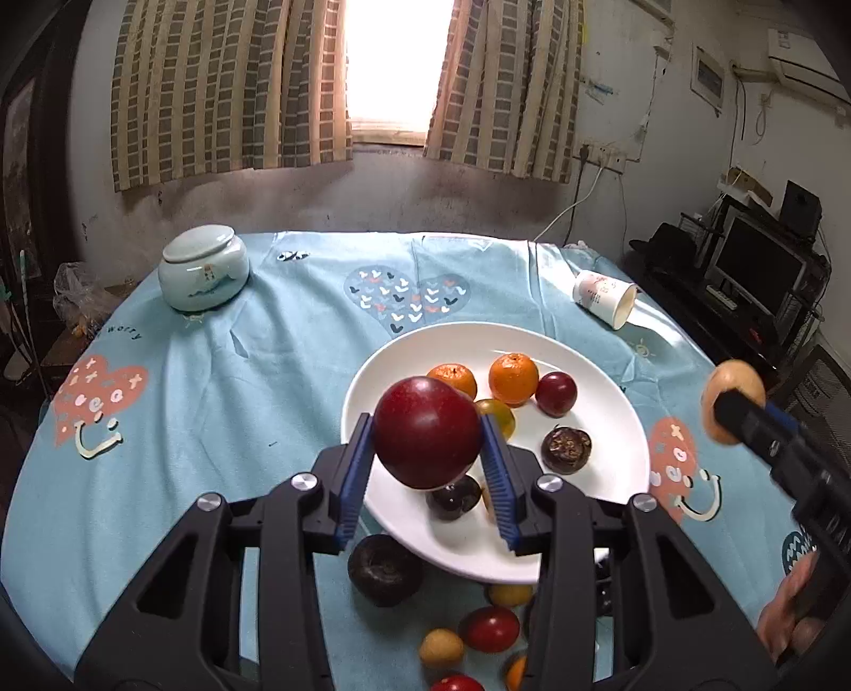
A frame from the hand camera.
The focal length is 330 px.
Prompt: Which way would a fan aimed from the paper cup at the lidded pale ceramic jar push the air, right or left as seen by the camera? Answer in JSON.
Response: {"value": "left"}

Prompt: To stretch a string straight from the camera to one object, which needs the longer string, the small red plum at (556, 393) or the paper cup? Answer in JSON.
Response: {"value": "the paper cup"}

Prompt: Advising a photographer using on-camera flash on two matching objects: which risks being underexposed, the wrinkled dark fruit at (566, 451) or the large dark fruit at (383, 569)? Answer in JSON.
Response: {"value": "the wrinkled dark fruit"}

Prompt: If a function returns true when its first argument is farther from the camera, does `check(the paper cup, the dark red plum at (426, 432))` return true? Answer in JSON.
Response: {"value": "yes"}

Prompt: Suppose I mirror this picture across its horizontal axis. Would the paper cup then appear on the right or left? Answer in JSON.
Response: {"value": "right"}

Prompt: Would the wrinkled dark fruit at (566, 451) need a longer hook than the large dark fruit at (383, 569) to pull it in to the camera? Answer in JSON.
Response: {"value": "yes"}

